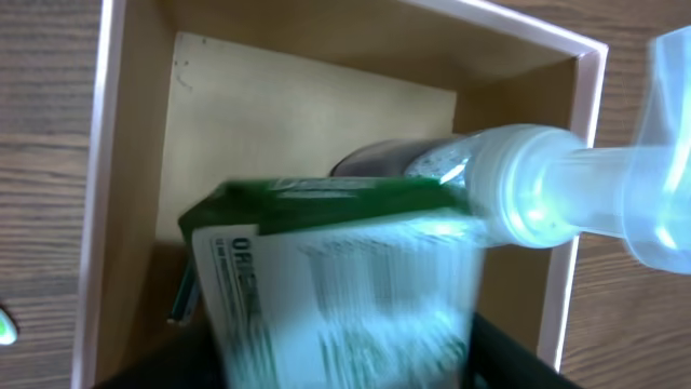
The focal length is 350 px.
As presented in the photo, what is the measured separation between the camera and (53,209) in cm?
17.8

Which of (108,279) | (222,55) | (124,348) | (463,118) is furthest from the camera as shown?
(463,118)

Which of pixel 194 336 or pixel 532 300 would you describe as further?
pixel 532 300

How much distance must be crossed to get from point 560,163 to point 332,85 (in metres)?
0.144

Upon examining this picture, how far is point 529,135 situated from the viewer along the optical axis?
11.5 cm

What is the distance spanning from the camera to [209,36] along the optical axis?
192mm

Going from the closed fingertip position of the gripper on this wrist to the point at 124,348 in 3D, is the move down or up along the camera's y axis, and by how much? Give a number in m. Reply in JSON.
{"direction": "down", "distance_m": 0.028}

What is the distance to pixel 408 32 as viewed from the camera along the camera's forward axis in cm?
15.7

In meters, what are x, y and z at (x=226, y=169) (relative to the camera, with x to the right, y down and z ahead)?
(-0.069, -0.016, 0.202)

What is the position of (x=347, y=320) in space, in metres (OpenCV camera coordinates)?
(0.000, 0.025, 0.070)

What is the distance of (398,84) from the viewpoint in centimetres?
23.1

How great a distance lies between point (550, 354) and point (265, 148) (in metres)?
0.180

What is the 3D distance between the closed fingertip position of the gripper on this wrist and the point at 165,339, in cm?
15.2

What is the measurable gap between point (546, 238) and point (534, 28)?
0.087 metres

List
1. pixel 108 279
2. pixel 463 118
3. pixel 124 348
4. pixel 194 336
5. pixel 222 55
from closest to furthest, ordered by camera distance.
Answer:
pixel 194 336 < pixel 108 279 < pixel 124 348 < pixel 222 55 < pixel 463 118

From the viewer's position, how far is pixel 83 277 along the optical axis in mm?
100

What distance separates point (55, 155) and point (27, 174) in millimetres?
16

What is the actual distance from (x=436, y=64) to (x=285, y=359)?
174 mm

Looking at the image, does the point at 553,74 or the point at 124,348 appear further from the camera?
the point at 553,74

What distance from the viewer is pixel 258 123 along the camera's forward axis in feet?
0.674

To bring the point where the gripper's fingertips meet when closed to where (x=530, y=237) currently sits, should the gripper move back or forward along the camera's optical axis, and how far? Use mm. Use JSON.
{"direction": "forward", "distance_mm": 20}

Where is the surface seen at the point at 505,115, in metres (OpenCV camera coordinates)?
(0.090, -0.046, 0.197)

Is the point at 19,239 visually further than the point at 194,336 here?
Yes

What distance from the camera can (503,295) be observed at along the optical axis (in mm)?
188

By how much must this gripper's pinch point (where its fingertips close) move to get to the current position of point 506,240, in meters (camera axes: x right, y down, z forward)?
(0.057, -0.018, 0.026)

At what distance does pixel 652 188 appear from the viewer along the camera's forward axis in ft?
0.256

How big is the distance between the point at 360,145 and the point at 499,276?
11.3cm
